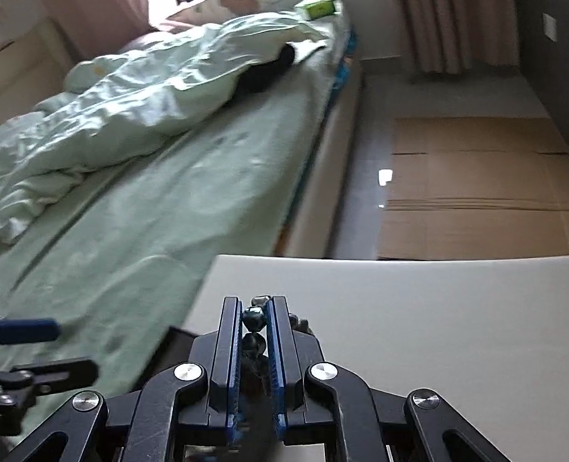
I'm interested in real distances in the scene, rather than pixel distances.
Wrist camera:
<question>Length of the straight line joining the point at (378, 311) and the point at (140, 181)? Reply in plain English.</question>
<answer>Roughly 0.493 metres.</answer>
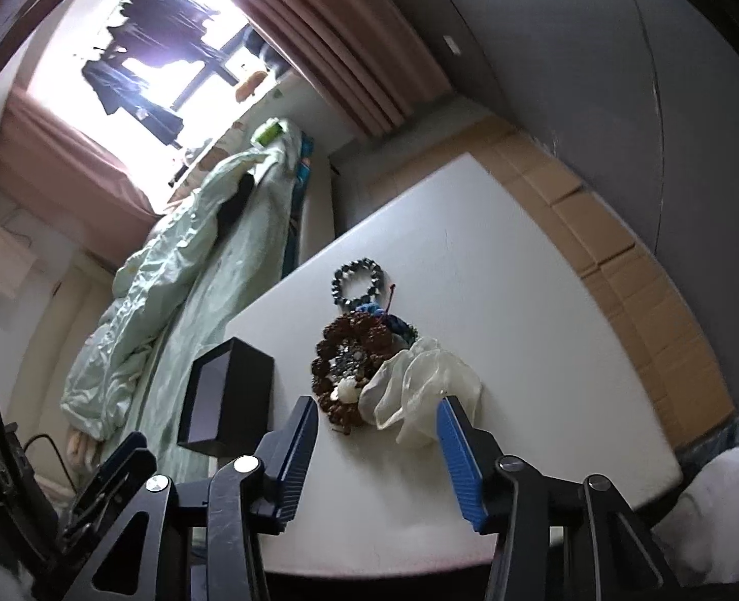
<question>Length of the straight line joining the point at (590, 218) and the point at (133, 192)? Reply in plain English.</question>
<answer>Roughly 2.250 metres.</answer>
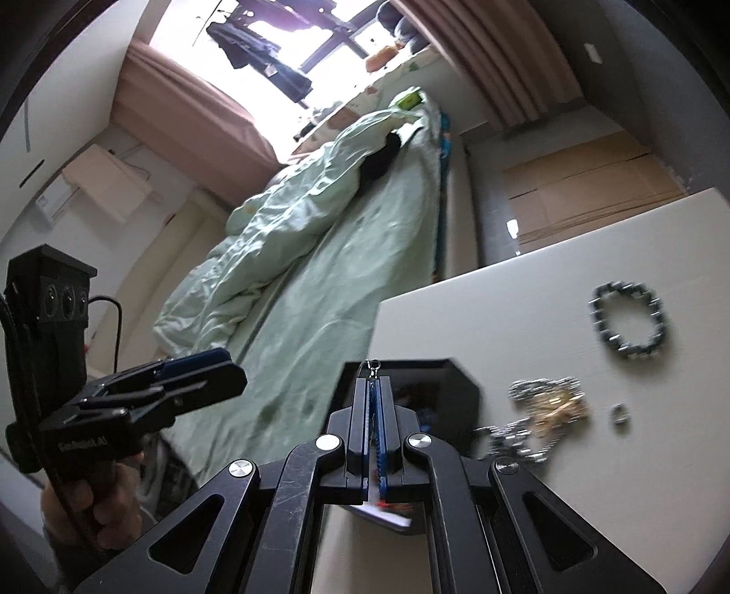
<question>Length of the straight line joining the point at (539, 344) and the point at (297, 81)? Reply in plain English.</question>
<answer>Roughly 2.285 metres.</answer>
